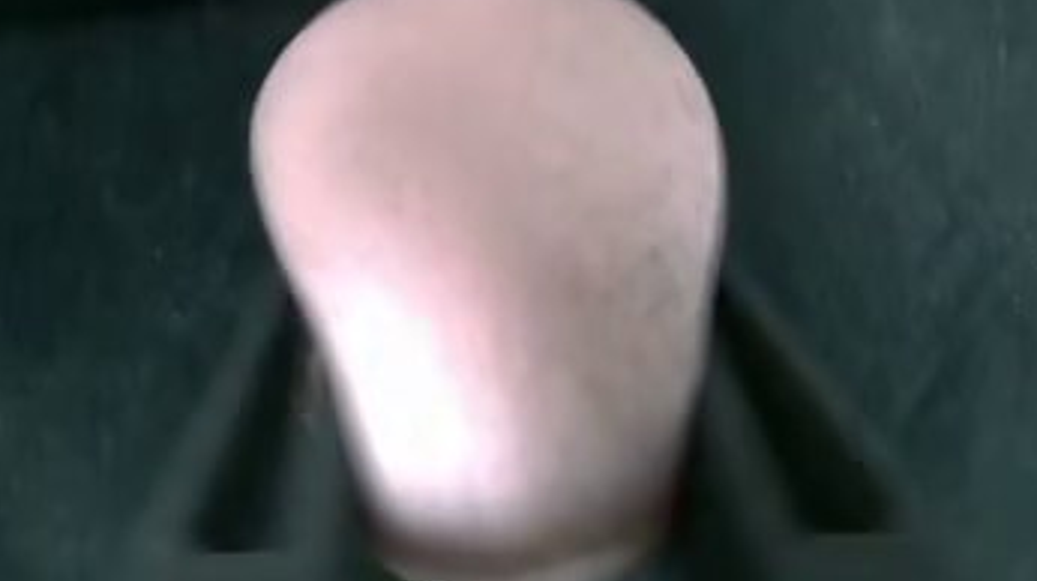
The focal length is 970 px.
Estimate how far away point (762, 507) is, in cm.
8.0
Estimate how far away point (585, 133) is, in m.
0.091
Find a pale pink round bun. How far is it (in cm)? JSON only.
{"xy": [487, 151], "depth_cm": 8.6}
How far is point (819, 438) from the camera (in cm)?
8.5
